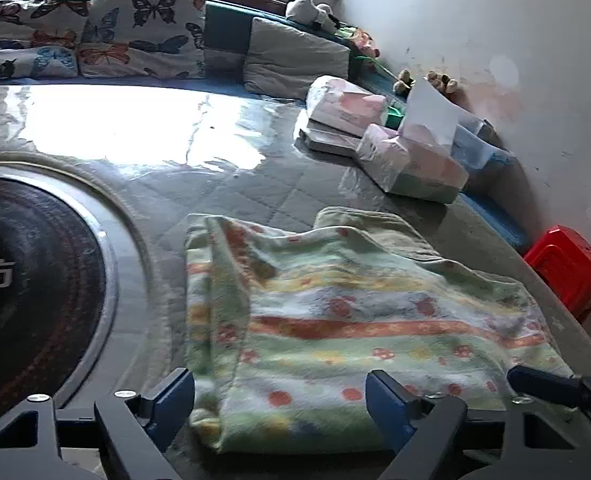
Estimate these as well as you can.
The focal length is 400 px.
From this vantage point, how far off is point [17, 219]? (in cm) 22.3 cm.
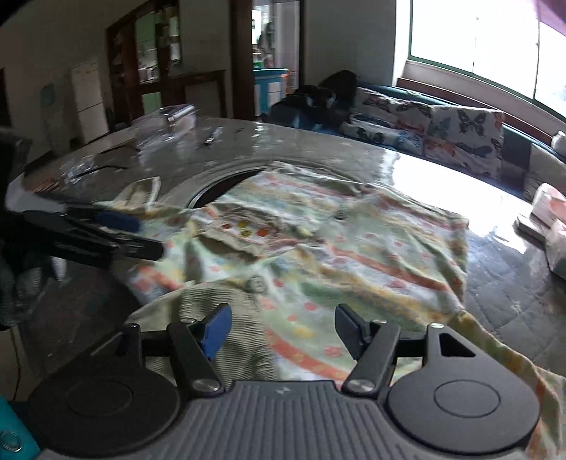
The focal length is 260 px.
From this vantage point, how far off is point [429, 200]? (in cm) 36.6 cm.
